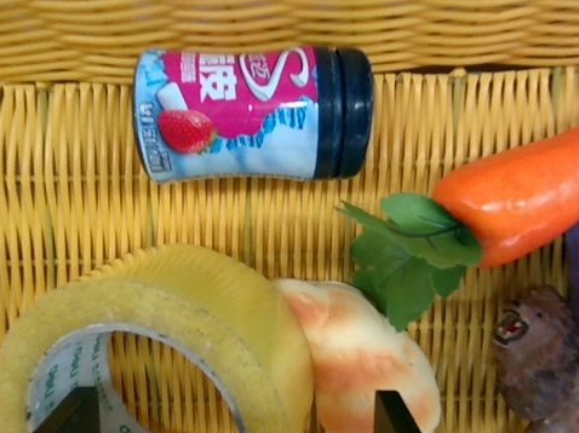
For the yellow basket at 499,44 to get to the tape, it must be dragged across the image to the left.
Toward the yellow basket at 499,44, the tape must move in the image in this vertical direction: up.
